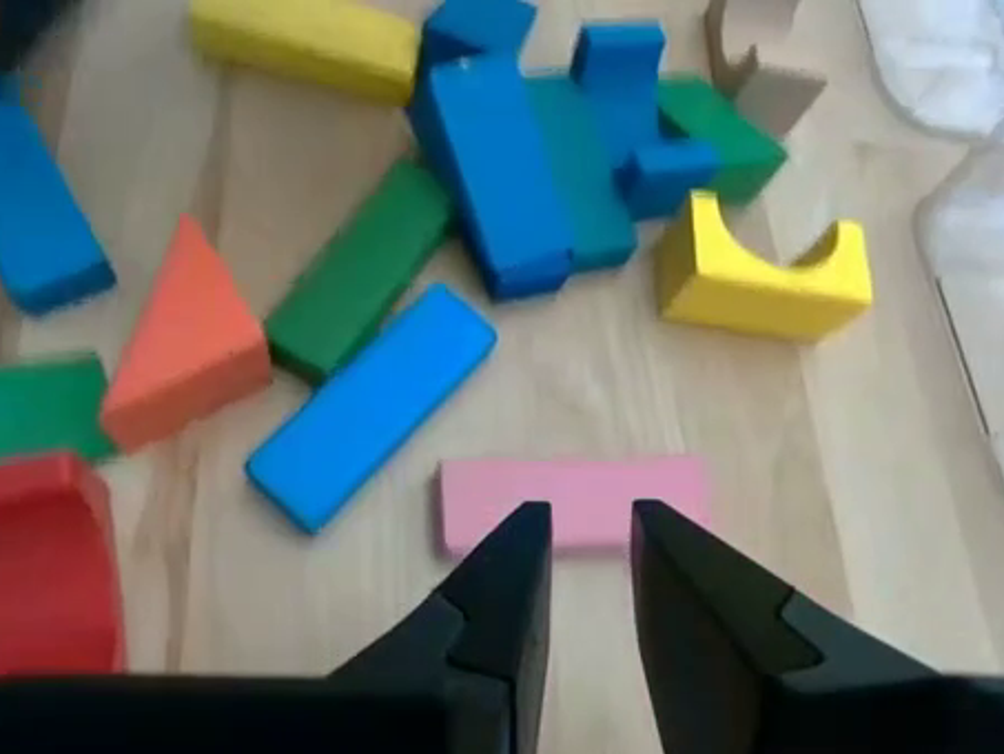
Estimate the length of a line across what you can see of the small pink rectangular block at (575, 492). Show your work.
True span: about 2.5 cm
Opposite edges: (574, 460), (577, 551)
Span in pixels = sqrt((577 - 574)^2 + (551 - 460)^2) = 91 px
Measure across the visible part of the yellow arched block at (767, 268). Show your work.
True span: about 6.8 cm
Opposite edges: (657, 250), (871, 286)
Span in pixels = sqrt((871 - 657)^2 + (286 - 250)^2) = 217 px
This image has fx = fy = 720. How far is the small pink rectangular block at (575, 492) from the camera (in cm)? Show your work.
Distance = focal length * true span / span in pixels = 720 * 2.5 / 91 = 19.8 cm
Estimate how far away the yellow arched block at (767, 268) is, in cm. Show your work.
Distance = focal length * true span / span in pixels = 720 * 6.8 / 217 = 22.6 cm
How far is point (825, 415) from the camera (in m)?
0.241
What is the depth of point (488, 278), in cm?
21.9
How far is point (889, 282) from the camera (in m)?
0.268
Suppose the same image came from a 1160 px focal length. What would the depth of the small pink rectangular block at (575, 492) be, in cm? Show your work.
Distance = focal length * true span / span in pixels = 1160 * 2.5 / 91 = 31.9 cm
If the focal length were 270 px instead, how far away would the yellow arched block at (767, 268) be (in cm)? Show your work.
Distance = focal length * true span / span in pixels = 270 * 6.8 / 217 = 8.5 cm
